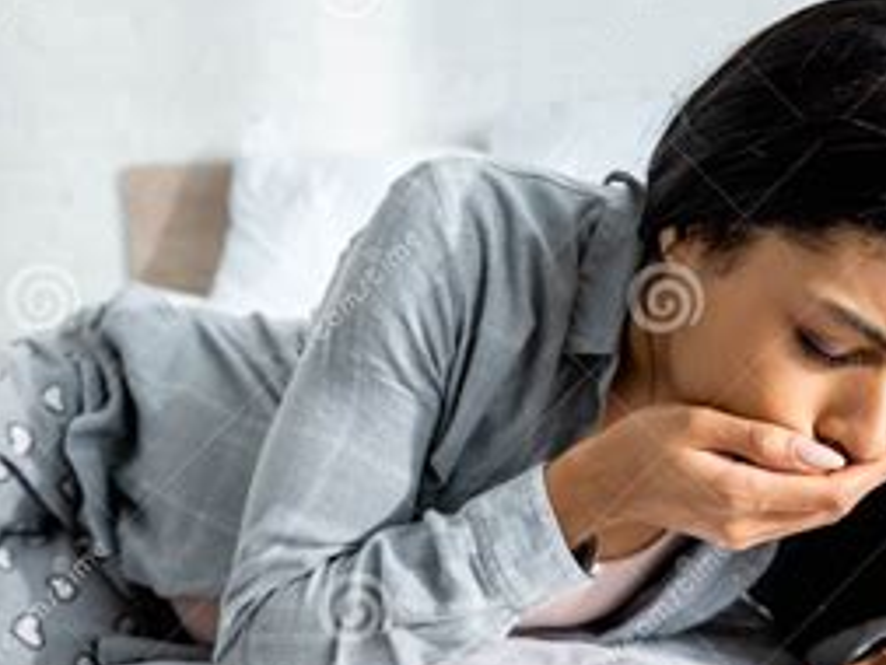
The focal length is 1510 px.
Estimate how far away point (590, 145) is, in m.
1.272
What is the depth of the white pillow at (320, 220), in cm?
136.0
